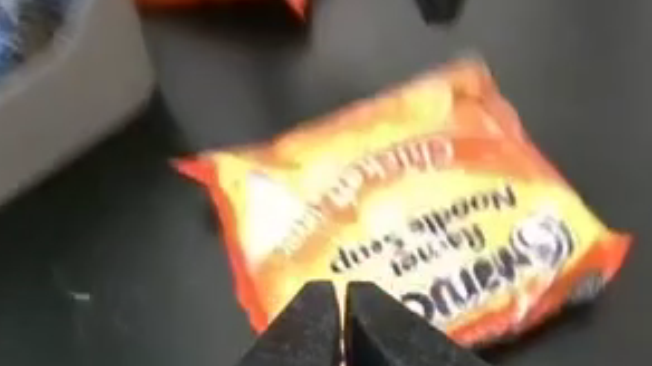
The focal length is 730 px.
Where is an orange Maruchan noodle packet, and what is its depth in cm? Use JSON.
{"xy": [405, 197], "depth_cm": 24.3}
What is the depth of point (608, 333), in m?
0.243
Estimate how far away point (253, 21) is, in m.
0.369
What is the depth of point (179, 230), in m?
0.299
